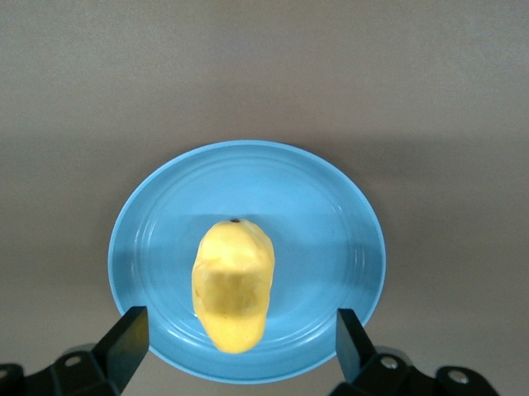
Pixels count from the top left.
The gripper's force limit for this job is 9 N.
Find the gripper displacement, left-right and up-down in the camera view, that aligns it with the potato at (233, 283). Give it in mm. Return JSON. Use signs: + is right and down.

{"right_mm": -9, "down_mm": -6}

Find the distance between the plate at (331, 214) and the camera. Give it in mm. Return JSON.

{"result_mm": 234}

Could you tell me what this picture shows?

A lumpy yellow object with a dark spot at one end rests on a round blue plate on a plain greyish surface, with two dark gripper fingers at the bottom edge.

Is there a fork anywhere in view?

No, there is no fork in view.

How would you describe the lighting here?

Dim and soft, with shadows

Horizontal and vertical move so the jaws point at the plate at (331, 214), in mm? Return JSON. Count right and down as positive.

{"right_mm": 59, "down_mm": -41}

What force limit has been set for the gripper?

9 N

